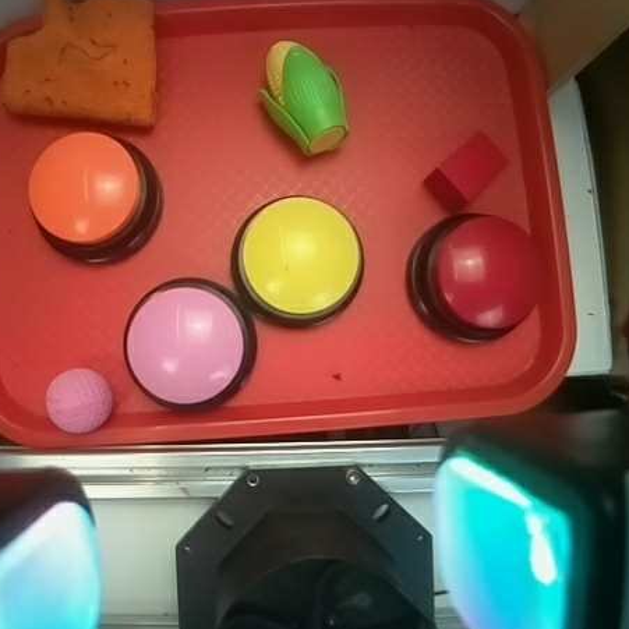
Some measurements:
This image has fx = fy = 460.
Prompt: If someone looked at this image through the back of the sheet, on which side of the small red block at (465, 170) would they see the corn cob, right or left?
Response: Right

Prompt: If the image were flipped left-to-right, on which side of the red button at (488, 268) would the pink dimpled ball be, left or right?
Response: Right

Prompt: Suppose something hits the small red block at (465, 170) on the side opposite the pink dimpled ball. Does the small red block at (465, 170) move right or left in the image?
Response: Left

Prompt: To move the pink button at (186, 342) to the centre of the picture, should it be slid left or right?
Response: Right

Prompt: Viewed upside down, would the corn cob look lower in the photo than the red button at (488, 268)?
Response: Yes

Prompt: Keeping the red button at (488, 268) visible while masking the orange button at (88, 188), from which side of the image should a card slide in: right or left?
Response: Left

